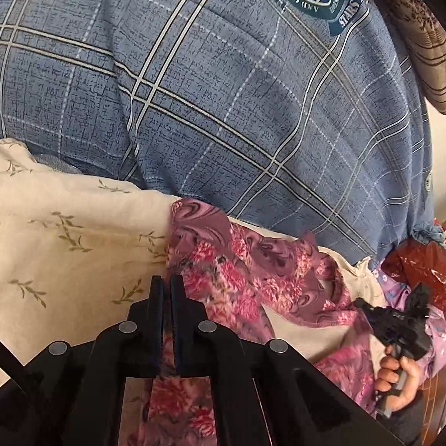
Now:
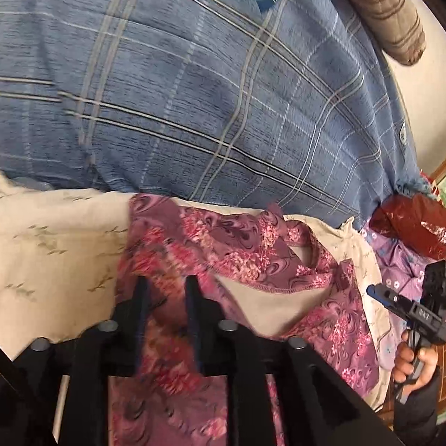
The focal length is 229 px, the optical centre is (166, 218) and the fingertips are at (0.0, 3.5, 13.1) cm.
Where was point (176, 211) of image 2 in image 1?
[227, 226]
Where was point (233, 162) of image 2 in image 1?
[279, 183]
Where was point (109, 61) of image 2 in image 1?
[177, 45]
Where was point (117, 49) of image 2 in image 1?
[188, 34]
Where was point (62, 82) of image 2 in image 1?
[122, 53]
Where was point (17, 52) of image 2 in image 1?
[75, 11]
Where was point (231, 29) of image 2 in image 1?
[301, 44]
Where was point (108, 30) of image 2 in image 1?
[181, 12]
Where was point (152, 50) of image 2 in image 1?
[224, 45]
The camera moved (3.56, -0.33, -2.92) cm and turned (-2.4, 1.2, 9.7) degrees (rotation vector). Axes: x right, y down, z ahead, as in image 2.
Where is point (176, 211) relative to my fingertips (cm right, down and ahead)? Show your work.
Same point in image 1: (227, 226)
Lens distortion: small
Corrected for the turn = (227, 226) rotated by (2.4, -1.2, -9.7) degrees = (222, 206)
Parallax in x = 222 - 176 = 46 px
Pixels from centre = 222 - 166 = 56 px
Depth = (focal length · move right - pixels from centre · move ahead) / parallax = (229 · 3.56 - 56 · (-2.92)) / 46 = (815.24 - (-163.52)) / 46 = 978.76 / 46 = 21.3 cm
Right of the camera = (x - centre x) · depth / focal length = (176 - 166) · 21.3 / 229 = 0.9 cm
Down from the camera = (y - centre y) · depth / focal length = (211 - 218) · 21.3 / 229 = -0.7 cm
Offset = (right, down, depth) - fingertips = (0.9, -0.7, 21.3) - (0.0, 3.5, 13.1) = (0.9, -4.2, 8.2) cm
Is that point where the fingertips would close? no
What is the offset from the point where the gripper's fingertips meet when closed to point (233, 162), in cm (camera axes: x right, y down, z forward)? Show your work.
Same point in image 1: (279, 183)
Lens distortion: too large to triangulate
Depth by eye ≈ 27.9 cm
Right of the camera ≈ 8.7 cm
Down from the camera ≈ -7.1 cm
Offset = (right, down, depth) - fingertips = (8.7, -7.1, 27.9) - (0.0, 3.5, 13.1) = (8.7, -10.6, 14.8) cm
Is that point where the fingertips would close? no
